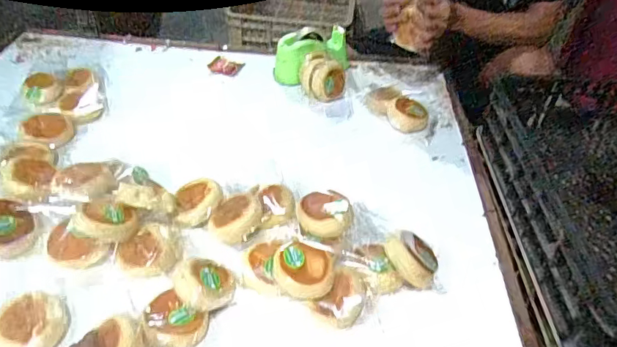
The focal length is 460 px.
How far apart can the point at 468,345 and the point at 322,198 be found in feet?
1.034

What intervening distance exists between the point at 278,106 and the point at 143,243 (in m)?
0.534

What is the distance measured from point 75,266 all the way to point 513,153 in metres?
0.809

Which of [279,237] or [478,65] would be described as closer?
[279,237]

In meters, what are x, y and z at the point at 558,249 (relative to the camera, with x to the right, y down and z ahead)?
(0.374, 0.114, 0.692)

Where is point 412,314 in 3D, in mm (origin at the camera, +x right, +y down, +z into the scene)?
(156, 213, 696)

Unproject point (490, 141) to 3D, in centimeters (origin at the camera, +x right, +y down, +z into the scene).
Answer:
(40.2, -7.0, 101.8)

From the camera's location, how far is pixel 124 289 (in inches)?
27.55

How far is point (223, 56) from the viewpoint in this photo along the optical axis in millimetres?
1295

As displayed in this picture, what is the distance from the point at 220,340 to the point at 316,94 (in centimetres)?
65.9

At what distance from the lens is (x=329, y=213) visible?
74.6 cm

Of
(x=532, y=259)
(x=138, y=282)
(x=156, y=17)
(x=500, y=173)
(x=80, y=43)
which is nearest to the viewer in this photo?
(x=138, y=282)

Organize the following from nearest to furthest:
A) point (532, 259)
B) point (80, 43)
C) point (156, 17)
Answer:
point (532, 259), point (80, 43), point (156, 17)

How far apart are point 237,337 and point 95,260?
0.837ft

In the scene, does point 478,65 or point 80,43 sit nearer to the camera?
point 478,65

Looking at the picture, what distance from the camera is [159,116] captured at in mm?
1096

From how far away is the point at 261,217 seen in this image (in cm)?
77.4

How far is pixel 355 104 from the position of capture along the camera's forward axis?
113.9 cm

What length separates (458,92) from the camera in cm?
118.8

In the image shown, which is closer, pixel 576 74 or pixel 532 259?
pixel 532 259

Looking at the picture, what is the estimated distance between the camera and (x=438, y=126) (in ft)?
3.512

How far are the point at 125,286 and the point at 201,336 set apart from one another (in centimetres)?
15.5

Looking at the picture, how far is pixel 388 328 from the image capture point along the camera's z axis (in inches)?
26.51
